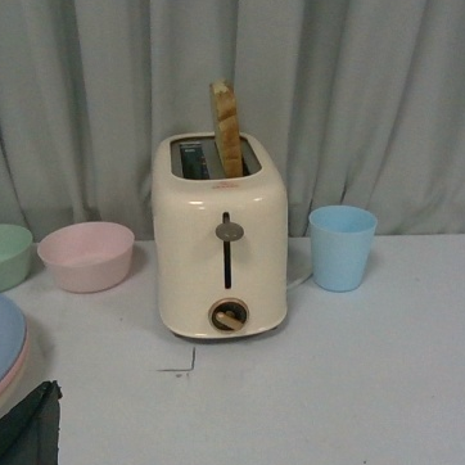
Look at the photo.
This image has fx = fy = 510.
Relative to the camera, the toaster sits at a depth of 17 inches.
The physical width of the toaster comes out to 5 inches.
The span of the toaster along its longest direction is 8 inches.
